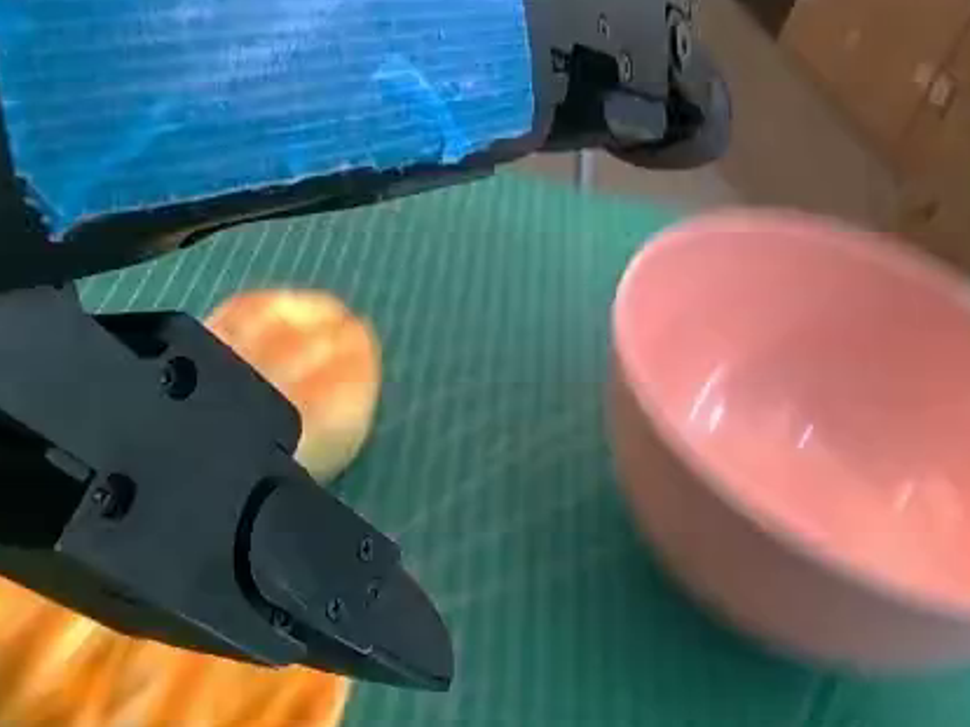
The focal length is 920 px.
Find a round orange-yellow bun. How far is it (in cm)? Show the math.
Position in the image: (303, 341)
Edge pixels: (266, 291), (365, 439)
Apparent size = √((365 − 266)² + (439 − 291)²) = 178 px
True size ≈ 6.6 cm
Depth = focal length × true size ÷ apparent size = 920 × 6.6 ÷ 178 = 34.1 cm
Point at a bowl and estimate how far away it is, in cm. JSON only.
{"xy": [861, 470], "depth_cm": 38.7}
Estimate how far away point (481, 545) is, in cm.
33.4
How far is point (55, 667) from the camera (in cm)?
22.1
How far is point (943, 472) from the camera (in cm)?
37.2
